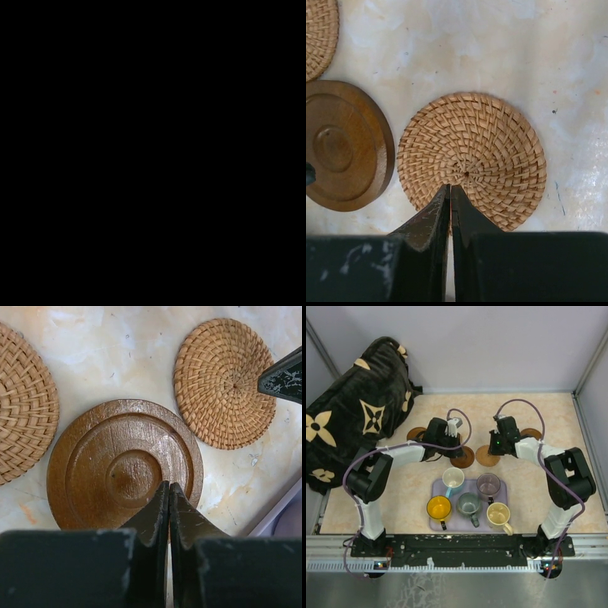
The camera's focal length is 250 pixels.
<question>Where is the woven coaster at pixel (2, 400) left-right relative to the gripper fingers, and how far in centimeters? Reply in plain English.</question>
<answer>The left-right offset of the woven coaster at pixel (2, 400) with respect to the end effector is 9.3 cm left.</answer>
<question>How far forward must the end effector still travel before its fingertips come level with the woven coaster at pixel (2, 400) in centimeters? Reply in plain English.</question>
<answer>Measured along the approach axis, the fingertips are short of the woven coaster at pixel (2, 400) by 2.8 cm.</answer>
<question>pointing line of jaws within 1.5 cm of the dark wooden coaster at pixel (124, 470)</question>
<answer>nope</answer>
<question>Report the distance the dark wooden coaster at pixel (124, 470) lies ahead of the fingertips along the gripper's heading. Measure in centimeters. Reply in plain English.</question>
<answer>Ignoring sideways offset, the dark wooden coaster at pixel (124, 470) is ahead of the fingertips along the gripper's pointing direction by 2.0 cm.</answer>
